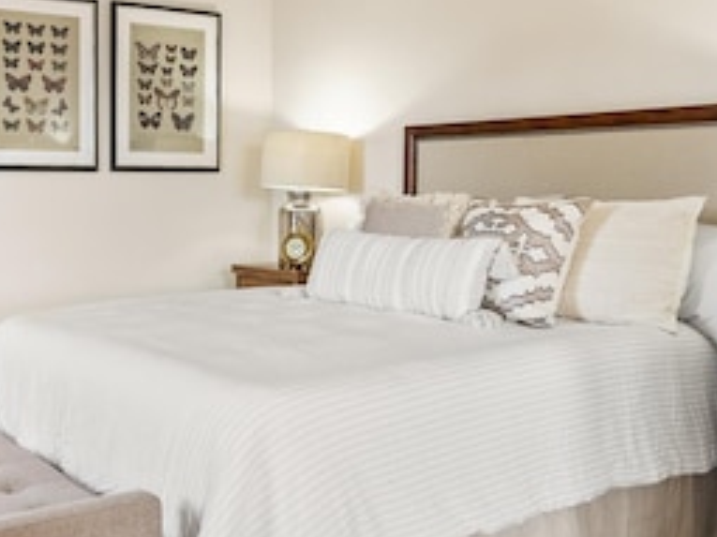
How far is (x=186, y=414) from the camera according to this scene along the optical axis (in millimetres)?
2000

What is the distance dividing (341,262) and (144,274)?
63.6 inches

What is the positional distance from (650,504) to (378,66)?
2396 millimetres

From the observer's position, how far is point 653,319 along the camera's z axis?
2.98m

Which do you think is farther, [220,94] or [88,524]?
[220,94]

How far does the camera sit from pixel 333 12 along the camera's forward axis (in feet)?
15.3

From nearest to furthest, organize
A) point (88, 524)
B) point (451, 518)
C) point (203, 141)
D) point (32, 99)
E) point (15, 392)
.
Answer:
point (88, 524)
point (451, 518)
point (15, 392)
point (32, 99)
point (203, 141)

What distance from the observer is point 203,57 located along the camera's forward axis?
473 centimetres

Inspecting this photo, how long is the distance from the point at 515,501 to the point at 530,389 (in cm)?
28

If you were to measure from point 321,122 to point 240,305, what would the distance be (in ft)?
6.02

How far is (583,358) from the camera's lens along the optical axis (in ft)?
8.62

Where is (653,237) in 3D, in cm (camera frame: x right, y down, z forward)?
(88, -11, 305)

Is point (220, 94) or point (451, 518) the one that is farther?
point (220, 94)

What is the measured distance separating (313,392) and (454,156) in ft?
7.53

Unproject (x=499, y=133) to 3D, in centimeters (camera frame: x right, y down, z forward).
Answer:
(56, -57, 394)

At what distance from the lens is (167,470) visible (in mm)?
2005

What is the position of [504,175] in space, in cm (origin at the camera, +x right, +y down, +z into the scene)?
(57, -39, 392)

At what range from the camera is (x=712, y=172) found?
3332mm

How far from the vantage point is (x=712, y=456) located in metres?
2.95

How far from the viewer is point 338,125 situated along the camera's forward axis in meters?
4.69

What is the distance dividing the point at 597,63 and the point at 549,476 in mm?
1847

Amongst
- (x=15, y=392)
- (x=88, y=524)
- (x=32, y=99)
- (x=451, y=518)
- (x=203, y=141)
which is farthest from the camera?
(x=203, y=141)
